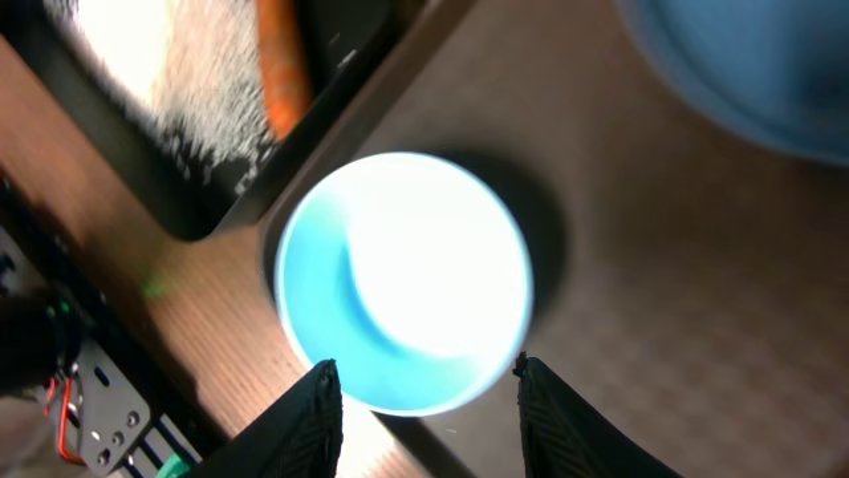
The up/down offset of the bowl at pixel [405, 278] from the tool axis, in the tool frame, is 0.050 metres down.
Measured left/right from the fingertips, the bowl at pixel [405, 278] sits 0.009 metres to the left.
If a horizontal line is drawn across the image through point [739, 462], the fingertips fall above it.
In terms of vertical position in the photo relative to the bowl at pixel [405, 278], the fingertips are further down.
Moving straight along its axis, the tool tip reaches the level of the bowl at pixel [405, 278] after 0.139 metres.
